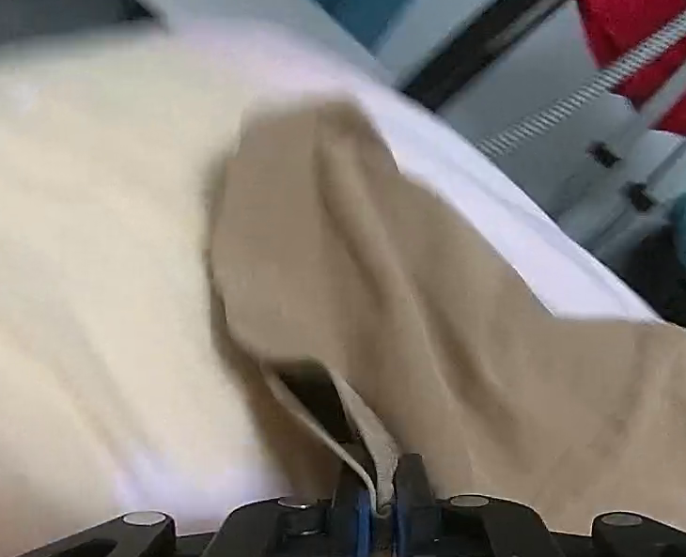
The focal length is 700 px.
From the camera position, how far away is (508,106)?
1.56 meters

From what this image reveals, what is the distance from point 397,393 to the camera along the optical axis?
193mm

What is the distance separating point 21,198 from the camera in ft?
0.63

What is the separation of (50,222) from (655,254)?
139.7cm

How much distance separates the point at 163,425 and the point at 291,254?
0.230 feet

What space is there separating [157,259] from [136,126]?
0.07 metres

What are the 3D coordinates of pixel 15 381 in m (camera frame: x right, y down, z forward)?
(-0.079, 0.024, 0.154)

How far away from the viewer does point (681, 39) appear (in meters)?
1.06

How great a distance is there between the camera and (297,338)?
0.644 feet

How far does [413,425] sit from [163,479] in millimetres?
69

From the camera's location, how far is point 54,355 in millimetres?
165

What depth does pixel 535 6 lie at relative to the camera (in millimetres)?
874

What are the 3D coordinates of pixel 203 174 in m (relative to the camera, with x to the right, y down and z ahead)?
(-0.051, -0.038, 0.247)

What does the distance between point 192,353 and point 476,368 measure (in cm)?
8.9

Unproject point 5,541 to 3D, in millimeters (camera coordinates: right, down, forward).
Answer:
(-72, 55, 128)

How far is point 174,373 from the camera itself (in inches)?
7.23

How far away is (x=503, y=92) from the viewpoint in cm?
154.3

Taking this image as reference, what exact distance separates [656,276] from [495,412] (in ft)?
4.00
